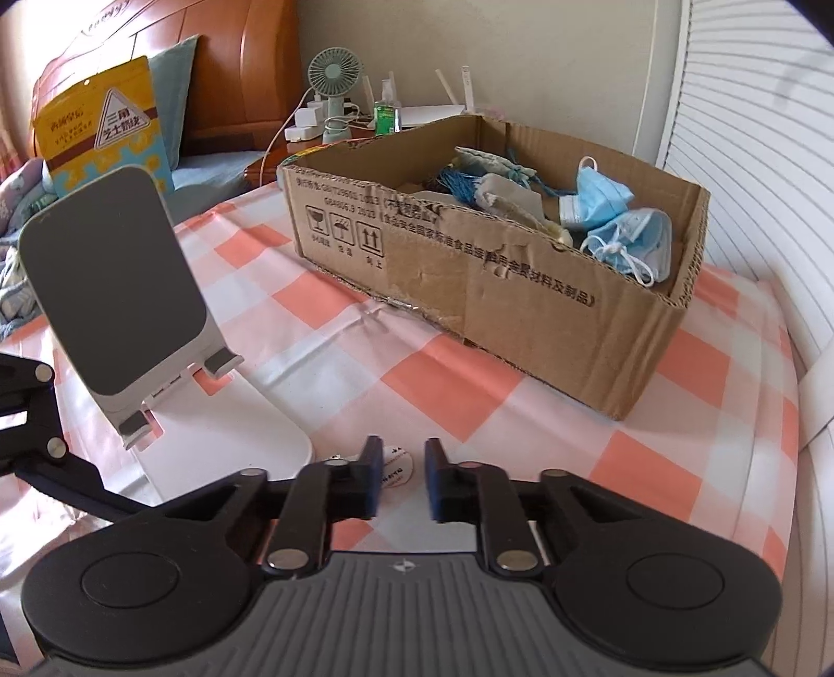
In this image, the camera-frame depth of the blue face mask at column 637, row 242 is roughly 218 mm.
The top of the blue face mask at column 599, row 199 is 65 mm above the table.
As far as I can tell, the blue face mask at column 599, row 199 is 226 mm from the camera.
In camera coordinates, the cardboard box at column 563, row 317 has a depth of 157 mm.
